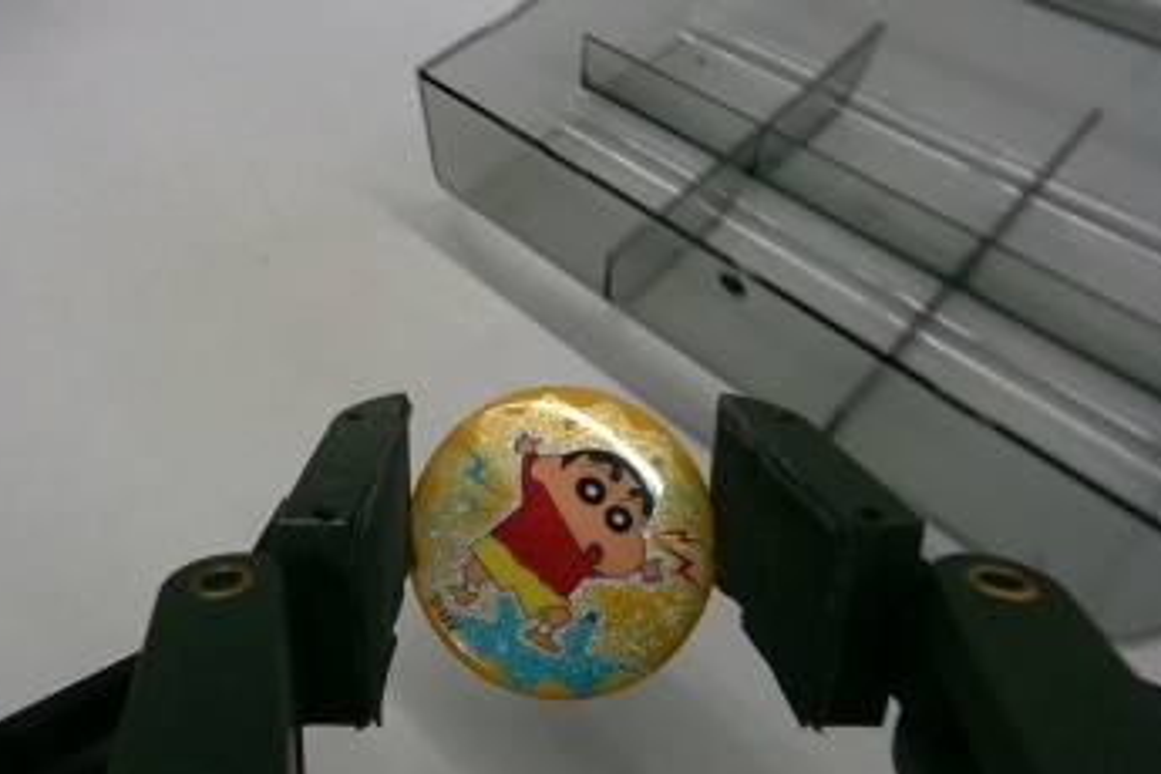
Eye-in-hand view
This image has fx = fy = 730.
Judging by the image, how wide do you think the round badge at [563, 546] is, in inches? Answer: Roughly 1.4 inches.
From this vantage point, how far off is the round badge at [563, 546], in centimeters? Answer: 8.6 centimeters.
